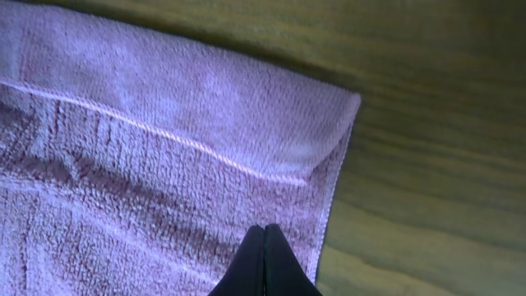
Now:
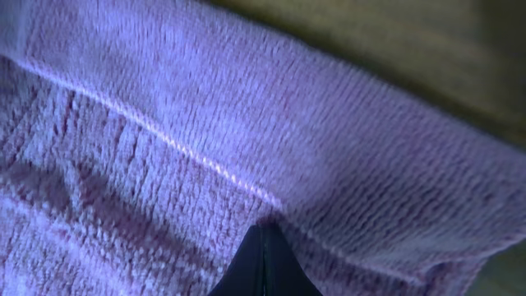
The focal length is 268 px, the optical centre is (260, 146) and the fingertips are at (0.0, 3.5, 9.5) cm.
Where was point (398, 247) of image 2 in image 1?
[282, 158]
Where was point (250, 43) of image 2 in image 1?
[169, 48]
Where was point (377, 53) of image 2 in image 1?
[251, 40]
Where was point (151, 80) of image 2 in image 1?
[113, 83]
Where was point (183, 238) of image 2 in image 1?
[153, 188]
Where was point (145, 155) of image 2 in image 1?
[117, 137]
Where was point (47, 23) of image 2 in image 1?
[32, 56]
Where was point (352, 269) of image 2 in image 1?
[266, 185]
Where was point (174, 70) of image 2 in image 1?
[126, 73]
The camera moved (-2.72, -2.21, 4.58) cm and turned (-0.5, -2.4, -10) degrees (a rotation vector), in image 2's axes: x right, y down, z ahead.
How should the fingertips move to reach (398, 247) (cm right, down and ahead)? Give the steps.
Match in image 1: (282, 158)
Lens distortion: small
Without the rotation = (282, 158) rotated by (0.5, 2.4, 10) degrees = (291, 160)
Disparity in x = 291 − 398 = -107 px
Pixels from centre = 291 − 260 = 31 px
Depth = (focal length × move right − pixels from centre × move ahead) / disparity = (268 × (-2.72) − 31 × 4.58) / (-107) = (-728.96 − 141.98) / (-107) = -870.94 / (-107) = 8.1 cm
Right of the camera = (x − centre x) × depth / focal length = (398 − 260) × 8.1 / 268 = 4.2 cm
Down from the camera = (y − centre y) × depth / focal length = (247 − 146) × 8.1 / 268 = 3.1 cm
Offset = (right, down, depth) − fingertips = (4.2, 3.1, 8.1) − (0.0, 3.5, 9.5) = (4.2, -0.4, -1.4) cm
Between the fingers? maybe
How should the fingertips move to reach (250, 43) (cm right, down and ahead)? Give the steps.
Match in image 1: (169, 48)
Lens distortion: small
Without the rotation = (169, 48) rotated by (0.5, 2.4, 10) degrees = (199, 33)
Disparity in x = 199 − 250 = -51 px
Pixels from centre = 199 − 260 = -61 px
Depth = (focal length × move right − pixels from centre × move ahead) / disparity = (268 × (-2.72) − (-61) × 4.58) / (-51) = (-728.96 − (-279.38)) / (-51) = -449.58 / (-51) = 8.8 cm
Right of the camera = (x − centre x) × depth / focal length = (250 − 260) × 8.8 / 268 = -0.3 cm
Down from the camera = (y − centre y) × depth / focal length = (43 − 146) × 8.8 / 268 = -3.4 cm
Offset = (right, down, depth) − fingertips = (-0.3, -3.4, 8.8) − (0.0, 3.5, 9.5) = (-0.3, -6.9, -0.7) cm
Between the fingers? no
